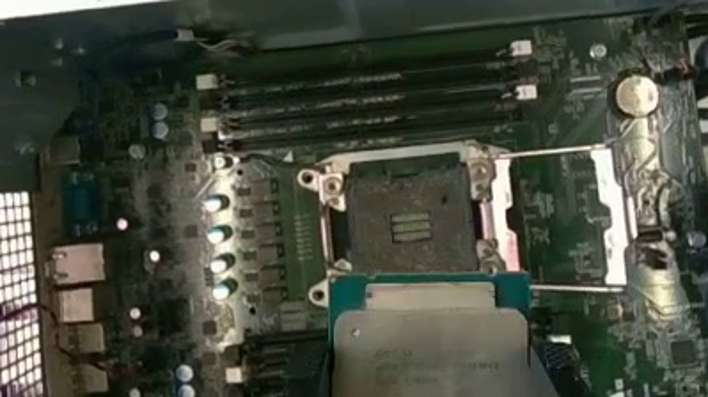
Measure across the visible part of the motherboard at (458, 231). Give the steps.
Real size ≈ 30.4 cm
Edge pixels: (62, 231), (707, 231)
Size in pixels = 707 − 62 = 645 px
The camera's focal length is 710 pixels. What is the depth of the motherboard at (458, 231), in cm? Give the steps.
Depth = focal length × real size / size in pixels = 710 × 30.4 / 645 = 33.5 cm
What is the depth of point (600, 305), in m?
0.33
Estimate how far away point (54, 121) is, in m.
0.29
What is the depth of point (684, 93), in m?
0.34
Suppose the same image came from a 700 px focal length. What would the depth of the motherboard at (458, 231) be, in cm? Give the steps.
Depth = focal length × real size / size in pixels = 700 × 30.4 / 645 = 33.0 cm
